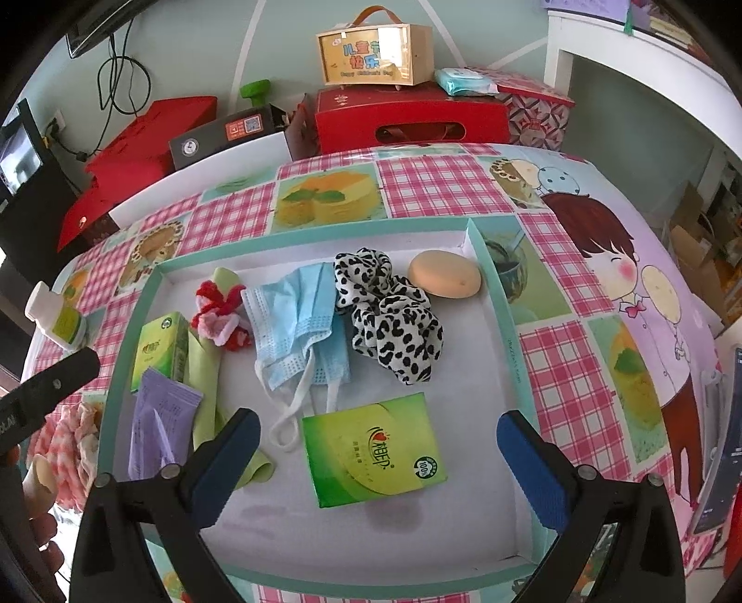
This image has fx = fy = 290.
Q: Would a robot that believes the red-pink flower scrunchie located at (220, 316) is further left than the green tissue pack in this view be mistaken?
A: No
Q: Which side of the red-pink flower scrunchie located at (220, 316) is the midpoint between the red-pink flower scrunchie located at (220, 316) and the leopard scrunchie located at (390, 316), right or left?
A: Right
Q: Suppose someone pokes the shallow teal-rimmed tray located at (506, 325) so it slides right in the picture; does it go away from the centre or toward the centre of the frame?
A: Away from the centre
